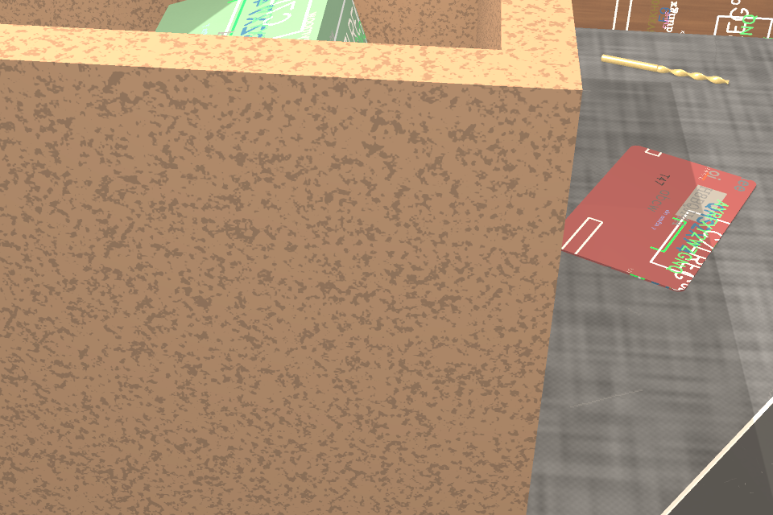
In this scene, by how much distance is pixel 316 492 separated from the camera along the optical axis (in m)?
0.240

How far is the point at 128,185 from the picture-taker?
0.652ft

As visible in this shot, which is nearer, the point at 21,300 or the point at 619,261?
the point at 21,300

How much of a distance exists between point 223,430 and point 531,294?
0.223 ft

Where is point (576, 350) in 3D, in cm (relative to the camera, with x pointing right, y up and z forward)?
(6.3, -3.1, 39.3)

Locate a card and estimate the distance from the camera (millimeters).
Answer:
(655, 216), 456 millimeters

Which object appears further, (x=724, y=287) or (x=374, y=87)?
(x=724, y=287)

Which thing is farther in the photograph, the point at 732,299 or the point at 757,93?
the point at 757,93

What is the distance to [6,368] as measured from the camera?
226 mm

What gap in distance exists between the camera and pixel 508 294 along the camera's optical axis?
206 mm

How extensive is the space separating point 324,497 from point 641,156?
0.959ft

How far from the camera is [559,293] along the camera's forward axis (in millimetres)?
418

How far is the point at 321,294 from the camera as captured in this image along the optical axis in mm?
210

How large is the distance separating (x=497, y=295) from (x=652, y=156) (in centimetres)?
30.4

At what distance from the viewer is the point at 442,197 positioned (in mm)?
196

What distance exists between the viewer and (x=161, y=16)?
17.80 inches

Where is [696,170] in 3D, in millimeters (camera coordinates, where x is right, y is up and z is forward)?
(127, 36, 484)

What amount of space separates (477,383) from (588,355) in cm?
17.9
